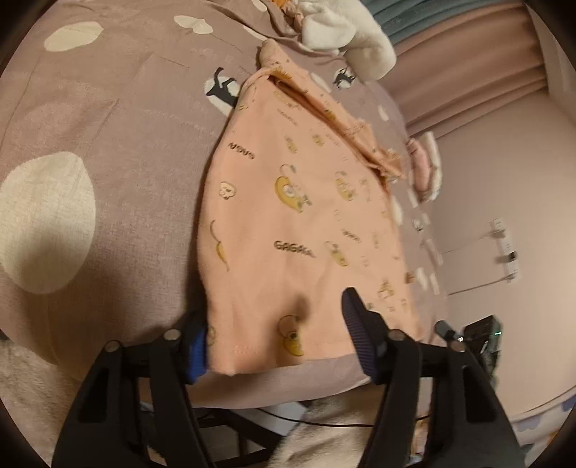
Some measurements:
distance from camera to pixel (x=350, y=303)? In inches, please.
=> About 4.0 inches from the camera.
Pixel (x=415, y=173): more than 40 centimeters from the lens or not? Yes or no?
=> yes
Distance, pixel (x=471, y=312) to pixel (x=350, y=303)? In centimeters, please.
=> Estimated: 129.0 centimeters.
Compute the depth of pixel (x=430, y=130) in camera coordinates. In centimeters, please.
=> Roughly 135.4 centimeters from the viewpoint.
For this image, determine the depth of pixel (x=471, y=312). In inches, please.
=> Approximately 33.5 inches.
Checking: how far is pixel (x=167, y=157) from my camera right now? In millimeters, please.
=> Approximately 105 millimeters.
